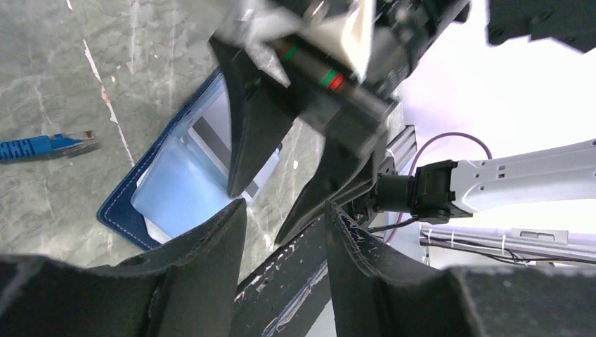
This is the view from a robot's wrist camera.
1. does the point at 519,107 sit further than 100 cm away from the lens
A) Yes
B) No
B)
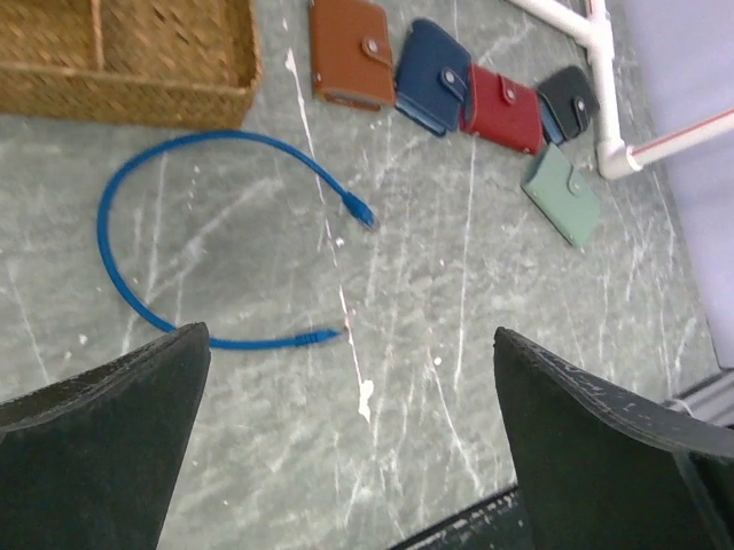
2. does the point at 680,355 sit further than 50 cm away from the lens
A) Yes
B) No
A)
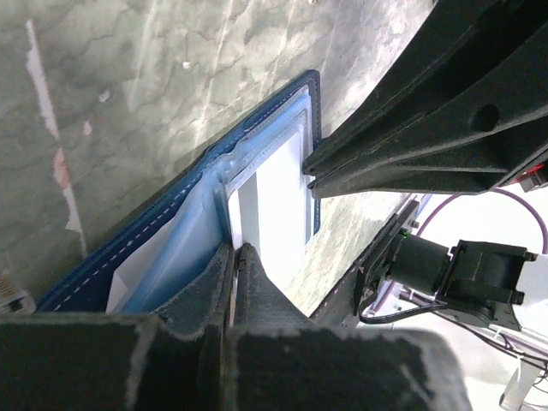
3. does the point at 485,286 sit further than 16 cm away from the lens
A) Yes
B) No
A)
